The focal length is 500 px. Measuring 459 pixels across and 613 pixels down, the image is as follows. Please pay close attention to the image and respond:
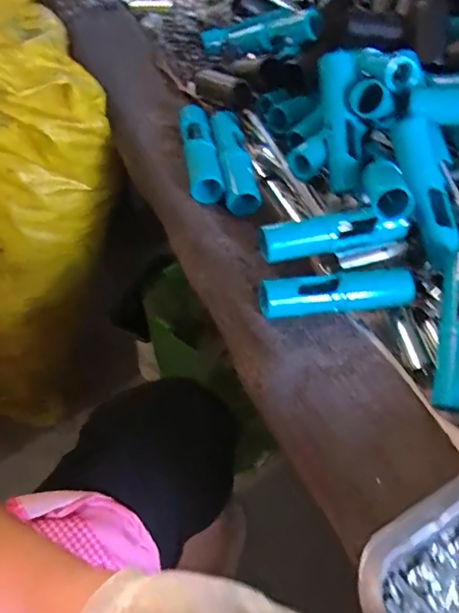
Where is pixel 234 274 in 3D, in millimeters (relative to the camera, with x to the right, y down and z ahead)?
(4, -27, 422)

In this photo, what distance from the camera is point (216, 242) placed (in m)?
0.434

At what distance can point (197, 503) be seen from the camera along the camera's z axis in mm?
600

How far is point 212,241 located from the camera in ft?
1.432

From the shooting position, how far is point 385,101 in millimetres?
422

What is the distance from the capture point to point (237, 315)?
16.25 inches

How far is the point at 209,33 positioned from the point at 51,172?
0.852ft

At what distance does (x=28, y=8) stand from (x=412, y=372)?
0.575 m

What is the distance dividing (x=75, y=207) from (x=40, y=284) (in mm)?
137

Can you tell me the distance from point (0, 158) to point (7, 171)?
0.016 m

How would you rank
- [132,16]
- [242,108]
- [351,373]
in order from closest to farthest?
1. [351,373]
2. [242,108]
3. [132,16]

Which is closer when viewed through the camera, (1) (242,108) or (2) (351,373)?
(2) (351,373)

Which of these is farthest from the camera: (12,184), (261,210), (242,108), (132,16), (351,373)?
(132,16)

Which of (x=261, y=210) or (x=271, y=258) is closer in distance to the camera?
(x=271, y=258)

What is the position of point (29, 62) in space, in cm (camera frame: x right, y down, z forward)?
(-19.4, -23.7, 48.1)

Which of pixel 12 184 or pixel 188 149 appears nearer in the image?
pixel 188 149

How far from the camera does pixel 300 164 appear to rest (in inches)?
17.85

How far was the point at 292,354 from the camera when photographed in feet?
1.254

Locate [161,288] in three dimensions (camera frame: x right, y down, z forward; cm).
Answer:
(-9.5, -2.6, 69.6)

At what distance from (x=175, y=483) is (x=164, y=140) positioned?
0.386 meters

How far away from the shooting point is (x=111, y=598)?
0.218 m

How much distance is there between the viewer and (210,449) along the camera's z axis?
59.3cm
